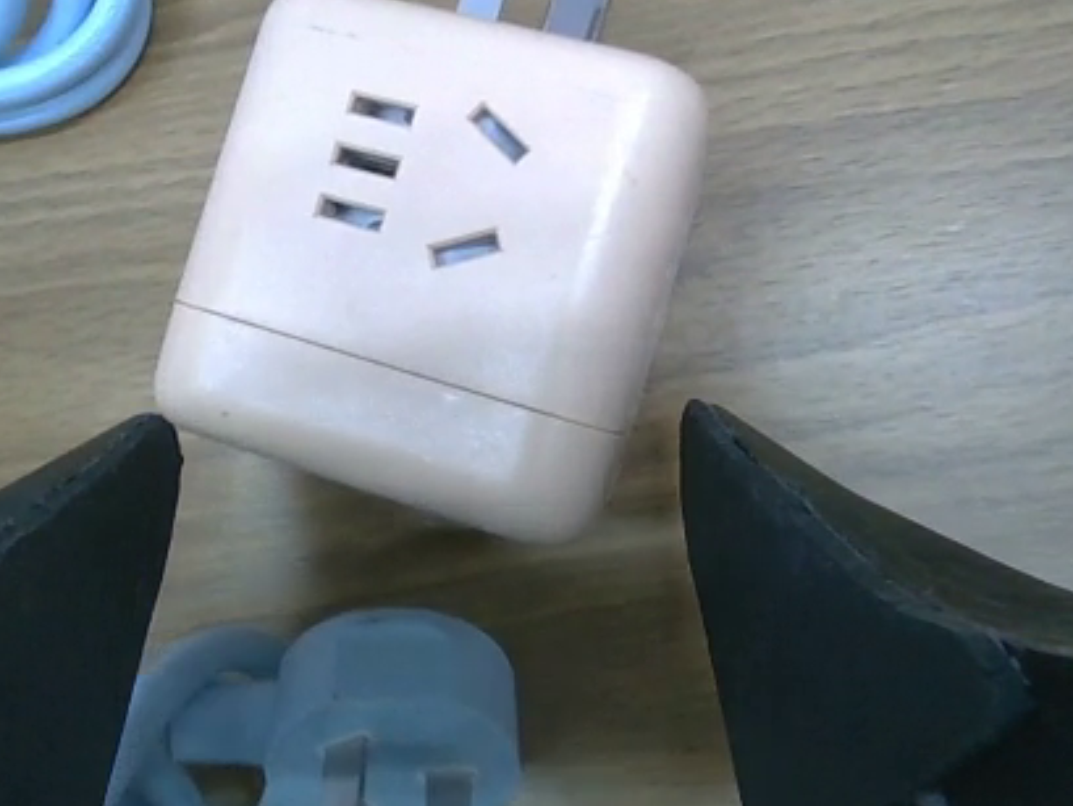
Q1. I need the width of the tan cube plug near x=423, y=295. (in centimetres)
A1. ~5.5 centimetres

